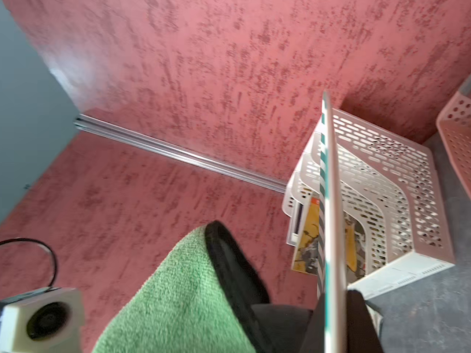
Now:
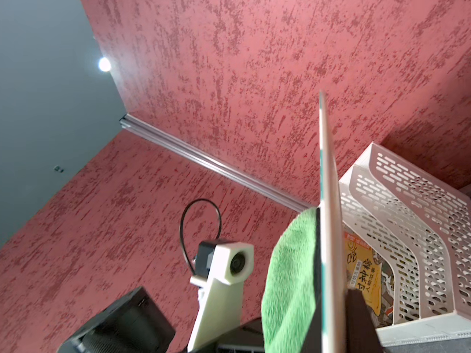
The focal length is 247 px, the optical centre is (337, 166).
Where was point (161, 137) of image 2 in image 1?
[122, 134]
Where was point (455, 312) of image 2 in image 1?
[414, 251]
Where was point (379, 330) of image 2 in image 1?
[357, 284]
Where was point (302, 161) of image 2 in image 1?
[270, 138]
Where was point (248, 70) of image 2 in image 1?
[192, 48]
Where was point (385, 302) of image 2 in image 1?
[360, 258]
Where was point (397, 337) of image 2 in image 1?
[374, 287]
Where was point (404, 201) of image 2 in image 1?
[364, 159]
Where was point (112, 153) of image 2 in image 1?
[72, 157]
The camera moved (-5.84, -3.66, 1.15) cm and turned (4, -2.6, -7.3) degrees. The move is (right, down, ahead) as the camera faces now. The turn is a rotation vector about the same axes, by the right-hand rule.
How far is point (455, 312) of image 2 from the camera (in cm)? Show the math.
In image 1: (414, 251)
Lens distortion: small, but non-square pixels can throw off triangulation
Depth: about 38.8 cm
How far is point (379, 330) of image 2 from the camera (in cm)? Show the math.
In image 1: (357, 284)
Lens distortion: small, but non-square pixels can throw off triangulation
Depth: about 53.8 cm
